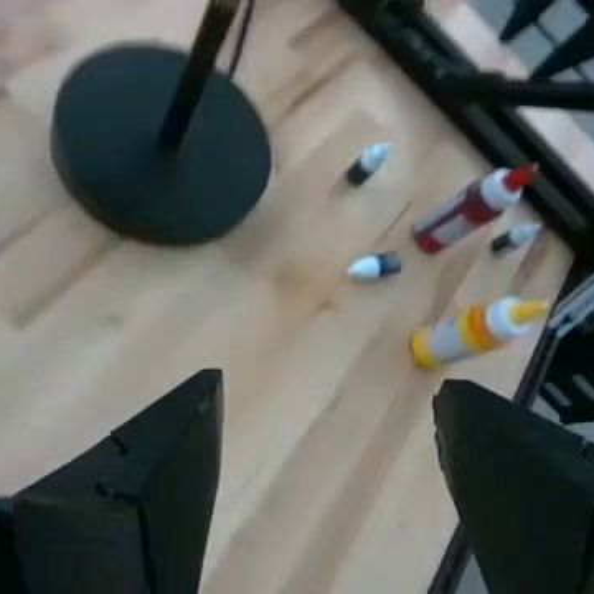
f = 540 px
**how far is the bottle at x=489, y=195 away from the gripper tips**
Approx. 13.5 inches

